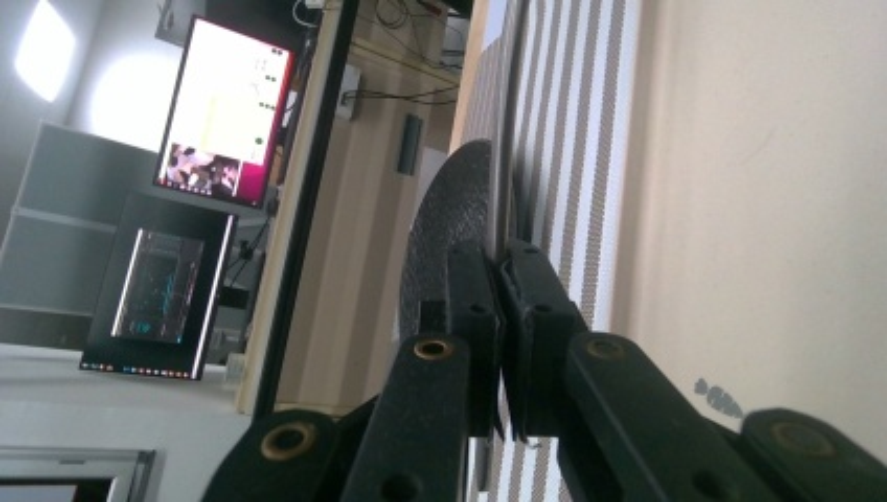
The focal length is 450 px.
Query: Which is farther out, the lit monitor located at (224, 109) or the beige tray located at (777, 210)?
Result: the lit monitor
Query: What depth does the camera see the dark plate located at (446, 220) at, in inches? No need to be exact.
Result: roughly 16 inches
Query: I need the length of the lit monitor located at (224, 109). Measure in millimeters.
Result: roughly 583 millimeters
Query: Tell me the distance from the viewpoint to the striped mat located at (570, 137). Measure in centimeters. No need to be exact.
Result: roughly 29 centimeters
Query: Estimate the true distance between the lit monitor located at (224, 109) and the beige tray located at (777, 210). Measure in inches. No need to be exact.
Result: roughly 68 inches
